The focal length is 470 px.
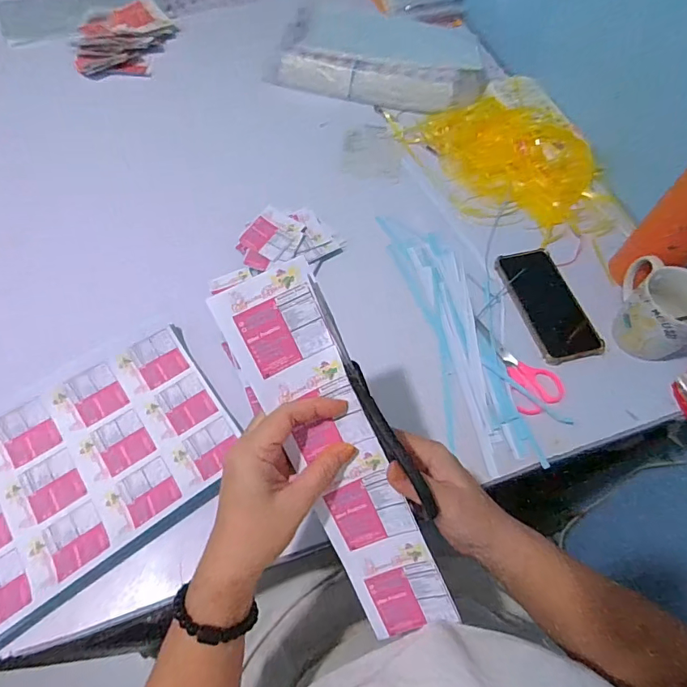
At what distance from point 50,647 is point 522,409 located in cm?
53.1

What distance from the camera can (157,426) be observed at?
50.2 centimetres

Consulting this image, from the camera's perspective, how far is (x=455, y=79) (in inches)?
31.31

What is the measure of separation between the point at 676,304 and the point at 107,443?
69.0 centimetres

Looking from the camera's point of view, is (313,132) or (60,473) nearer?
(60,473)

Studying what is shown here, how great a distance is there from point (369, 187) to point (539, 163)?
0.877 feet

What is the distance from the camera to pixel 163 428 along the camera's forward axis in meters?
0.501

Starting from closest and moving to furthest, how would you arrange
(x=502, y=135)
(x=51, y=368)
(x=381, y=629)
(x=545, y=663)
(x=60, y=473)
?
(x=545, y=663) → (x=381, y=629) → (x=60, y=473) → (x=51, y=368) → (x=502, y=135)

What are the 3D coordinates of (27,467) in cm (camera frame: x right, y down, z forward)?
(-32.0, 12.6, 47.3)

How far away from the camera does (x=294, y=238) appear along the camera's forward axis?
2.049 ft

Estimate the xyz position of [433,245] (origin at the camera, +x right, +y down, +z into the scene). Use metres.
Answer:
(0.127, -0.139, 0.665)

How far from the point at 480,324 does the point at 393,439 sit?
319 mm

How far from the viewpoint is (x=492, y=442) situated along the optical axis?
1.709 feet

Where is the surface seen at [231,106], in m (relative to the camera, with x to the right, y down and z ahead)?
(-0.185, -0.391, 0.772)

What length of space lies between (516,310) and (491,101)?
0.388 metres

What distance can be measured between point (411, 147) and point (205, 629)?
72.1 cm

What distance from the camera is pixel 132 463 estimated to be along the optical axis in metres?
0.483

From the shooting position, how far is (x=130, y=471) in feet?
1.575

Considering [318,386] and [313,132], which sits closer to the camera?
[318,386]

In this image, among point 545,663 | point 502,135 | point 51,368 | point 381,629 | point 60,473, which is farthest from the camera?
point 502,135

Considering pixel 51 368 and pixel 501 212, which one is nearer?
pixel 51 368

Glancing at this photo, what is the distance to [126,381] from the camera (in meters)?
0.525

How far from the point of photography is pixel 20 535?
447mm
